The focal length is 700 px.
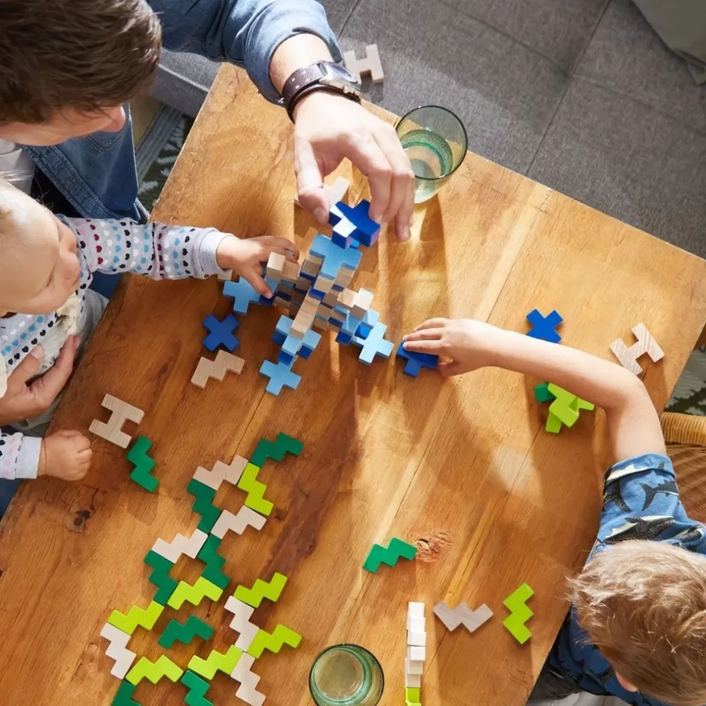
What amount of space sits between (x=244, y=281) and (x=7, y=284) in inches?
13.2

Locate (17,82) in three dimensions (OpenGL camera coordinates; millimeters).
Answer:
(-328, 264, -685)

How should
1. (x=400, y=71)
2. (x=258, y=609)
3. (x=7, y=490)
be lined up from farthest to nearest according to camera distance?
(x=400, y=71), (x=7, y=490), (x=258, y=609)

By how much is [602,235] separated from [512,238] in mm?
141

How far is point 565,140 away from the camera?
61.2 inches

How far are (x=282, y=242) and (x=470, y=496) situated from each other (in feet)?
1.52

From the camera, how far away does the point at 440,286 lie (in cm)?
108

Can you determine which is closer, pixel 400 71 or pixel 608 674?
pixel 608 674

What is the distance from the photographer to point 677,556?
91 cm

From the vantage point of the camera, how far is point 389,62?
152cm

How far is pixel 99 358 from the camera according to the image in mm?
1035

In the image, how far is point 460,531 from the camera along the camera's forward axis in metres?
1.02

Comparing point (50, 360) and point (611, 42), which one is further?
point (611, 42)

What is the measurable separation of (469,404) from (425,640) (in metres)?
0.34

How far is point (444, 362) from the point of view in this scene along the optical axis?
3.46 feet

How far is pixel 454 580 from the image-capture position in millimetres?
1007

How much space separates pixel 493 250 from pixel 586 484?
1.24 ft

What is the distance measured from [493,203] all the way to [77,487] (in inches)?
29.7

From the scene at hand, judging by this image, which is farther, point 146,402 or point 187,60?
point 187,60

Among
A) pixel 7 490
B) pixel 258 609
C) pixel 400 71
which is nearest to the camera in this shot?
pixel 258 609

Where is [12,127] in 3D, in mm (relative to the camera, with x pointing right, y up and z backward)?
(-374, 247, -771)

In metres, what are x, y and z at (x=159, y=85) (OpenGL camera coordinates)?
(-0.43, 0.60, -1.56)

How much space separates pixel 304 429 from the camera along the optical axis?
1.04 metres
